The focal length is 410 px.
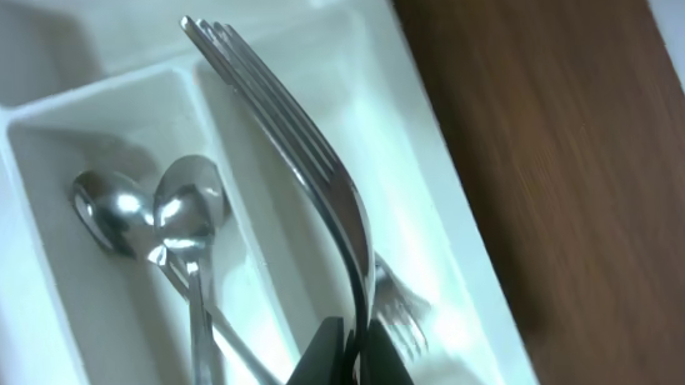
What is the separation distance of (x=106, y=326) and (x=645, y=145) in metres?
0.378

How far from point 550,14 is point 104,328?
36.2 centimetres

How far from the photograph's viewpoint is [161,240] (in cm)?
25.1

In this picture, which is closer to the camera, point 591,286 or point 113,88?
point 113,88

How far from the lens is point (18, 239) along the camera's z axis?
251 millimetres

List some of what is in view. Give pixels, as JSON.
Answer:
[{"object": "fork", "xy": [309, 164]}]

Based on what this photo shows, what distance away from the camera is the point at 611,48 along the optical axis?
0.297 meters

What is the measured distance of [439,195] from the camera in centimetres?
22.6

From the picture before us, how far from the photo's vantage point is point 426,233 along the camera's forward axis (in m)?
0.241

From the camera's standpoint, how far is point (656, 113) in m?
0.295

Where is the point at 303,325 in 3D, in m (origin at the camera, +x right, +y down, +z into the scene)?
(-0.023, 0.077, 0.237)

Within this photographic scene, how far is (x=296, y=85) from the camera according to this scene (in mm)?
268

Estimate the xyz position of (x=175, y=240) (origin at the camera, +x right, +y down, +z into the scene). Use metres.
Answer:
(-0.103, 0.030, 0.252)

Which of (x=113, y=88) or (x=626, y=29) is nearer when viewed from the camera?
(x=113, y=88)

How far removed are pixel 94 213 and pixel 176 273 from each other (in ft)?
0.193

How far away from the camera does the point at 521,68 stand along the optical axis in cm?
28.9

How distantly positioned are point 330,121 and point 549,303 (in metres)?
0.194
